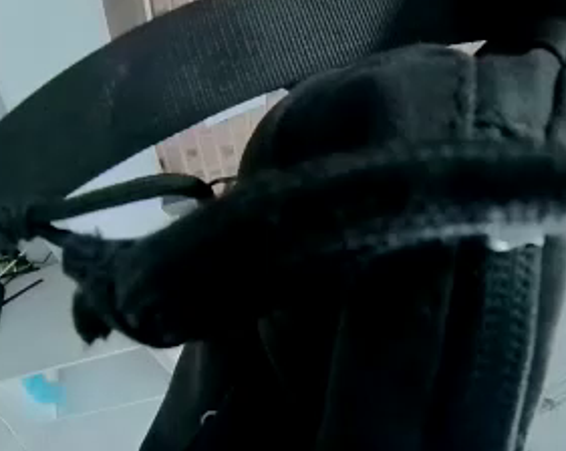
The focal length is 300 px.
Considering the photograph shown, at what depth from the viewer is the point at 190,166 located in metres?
1.142

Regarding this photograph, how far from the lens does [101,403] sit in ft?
3.164

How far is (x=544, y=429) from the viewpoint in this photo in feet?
4.450

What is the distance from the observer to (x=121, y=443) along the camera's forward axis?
0.909 metres
